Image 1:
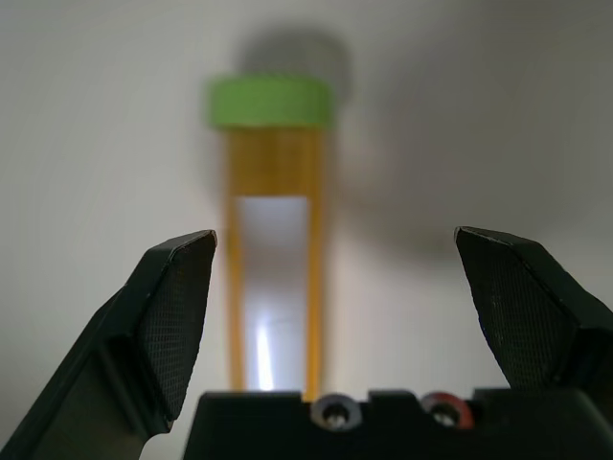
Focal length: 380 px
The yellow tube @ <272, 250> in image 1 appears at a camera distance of 0.109 m.
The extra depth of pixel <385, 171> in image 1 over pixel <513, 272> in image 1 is 0.044 m.
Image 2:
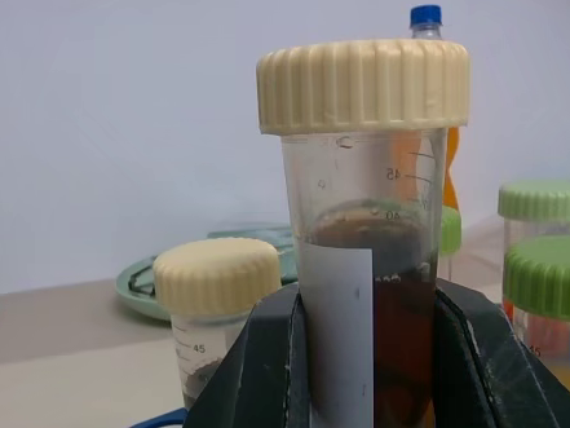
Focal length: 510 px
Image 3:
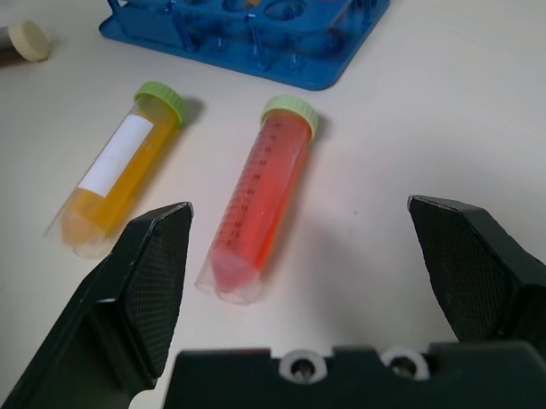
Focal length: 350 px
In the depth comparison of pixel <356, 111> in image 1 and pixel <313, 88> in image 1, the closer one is pixel <313, 88> in image 1.
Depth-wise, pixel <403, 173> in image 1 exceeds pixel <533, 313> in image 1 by 0.049 m.
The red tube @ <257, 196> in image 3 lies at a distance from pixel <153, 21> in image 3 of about 0.187 m.
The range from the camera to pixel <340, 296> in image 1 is 0.131 m.
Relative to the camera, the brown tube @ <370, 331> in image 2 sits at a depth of 0.077 m.
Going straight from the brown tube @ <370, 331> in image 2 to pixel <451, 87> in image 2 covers 0.038 m.
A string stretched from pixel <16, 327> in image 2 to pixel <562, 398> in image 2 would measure 0.463 m.
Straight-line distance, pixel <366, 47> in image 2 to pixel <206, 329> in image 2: 0.092 m.
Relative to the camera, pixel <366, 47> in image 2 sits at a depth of 0.071 m.
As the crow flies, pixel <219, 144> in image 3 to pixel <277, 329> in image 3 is 0.125 m.
